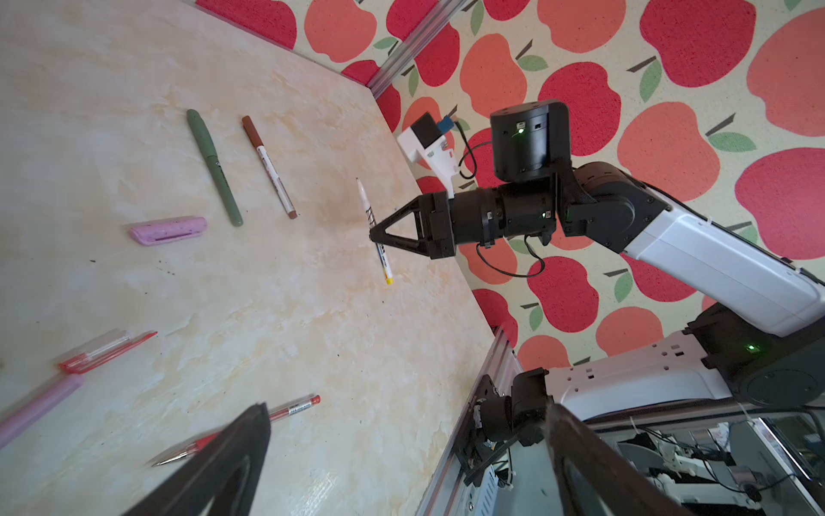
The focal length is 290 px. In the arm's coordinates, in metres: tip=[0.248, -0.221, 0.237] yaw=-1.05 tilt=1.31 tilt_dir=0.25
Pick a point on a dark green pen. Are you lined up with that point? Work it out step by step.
Dark green pen: pixel (196, 122)
Where the gripper would land if it went straight down: (178, 484)
Gap right in the picture ≈ -0.131 m, after correcting for the viewing angle (in raw pixels, the point is right of the landing spot)
Gap up in the picture ≈ 0.301 m
Picture right, in the arm's axes = (cos(yaw), sin(yaw)) = (cos(-1.05), sin(-1.05)) = (0.498, -0.867)
Picture up, in the arm's axes = (-sin(yaw), cos(yaw)) = (0.867, 0.498)
Move = gap right × picture right + gap up × picture up = -0.131 × (0.498, -0.867) + 0.301 × (0.867, 0.498) = (0.196, 0.263) m
New position = tip + move = (0.248, -0.221) + (0.196, 0.263) = (0.444, 0.042) m
Distance to move = √(0.196² + 0.263²) = 0.328 m
Lined up (within 0.02 m)? 0.328 ≥ 0.02, so no
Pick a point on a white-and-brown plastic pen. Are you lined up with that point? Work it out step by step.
White-and-brown plastic pen: pixel (250, 130)
Where the gripper would land if it went straight down: (178, 484)
Gap right in the picture ≈ -0.085 m, after correcting for the viewing angle (in raw pixels, the point is right of the landing spot)
Gap up in the picture ≈ 0.351 m
Picture right, in the arm's axes = (cos(yaw), sin(yaw)) = (cos(-1.05), sin(-1.05)) = (0.498, -0.867)
Picture up, in the arm's axes = (-sin(yaw), cos(yaw)) = (0.867, 0.498)
Move = gap right × picture right + gap up × picture up = -0.085 × (0.498, -0.867) + 0.351 × (0.867, 0.498) = (0.262, 0.248) m
New position = tip + move = (0.248, -0.221) + (0.262, 0.248) = (0.510, 0.027) m
Distance to move = √(0.262² + 0.248²) = 0.361 m
Lined up (within 0.02 m)? 0.361 ≥ 0.02, so no
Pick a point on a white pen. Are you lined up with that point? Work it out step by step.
White pen: pixel (365, 201)
Where the gripper would land if it went straight down: (178, 484)
Gap right in the picture ≈ 0.078 m
Gap up in the picture ≈ 0.314 m
Picture right, in the arm's axes = (cos(yaw), sin(yaw)) = (cos(-1.05), sin(-1.05)) = (0.498, -0.867)
Picture up, in the arm's axes = (-sin(yaw), cos(yaw)) = (0.867, 0.498)
Move = gap right × picture right + gap up × picture up = 0.078 × (0.498, -0.867) + 0.314 × (0.867, 0.498) = (0.311, 0.089) m
New position = tip + move = (0.248, -0.221) + (0.311, 0.089) = (0.559, -0.132) m
Distance to move = √(0.311² + 0.089²) = 0.323 m
Lined up (within 0.02 m)? 0.323 ≥ 0.02, so no
